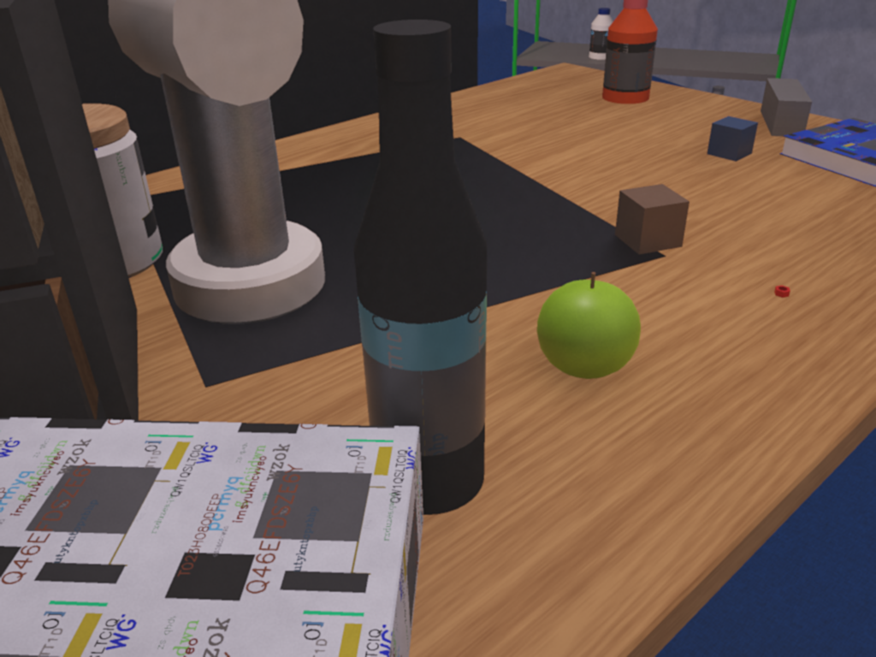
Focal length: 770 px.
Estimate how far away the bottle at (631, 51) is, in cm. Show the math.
Actual size ≈ 5.9 cm
Endpoints: (607, 49), (653, 53)
Size in pixels = √((653 − 607)² + (53 − 49)²) = 46 px
Depth = focal length × actual size / size in pixels = 770 × 5.9 / 46 = 98.8 cm
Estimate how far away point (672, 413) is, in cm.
45.8
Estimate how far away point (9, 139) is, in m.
0.369
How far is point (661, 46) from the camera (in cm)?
407.1
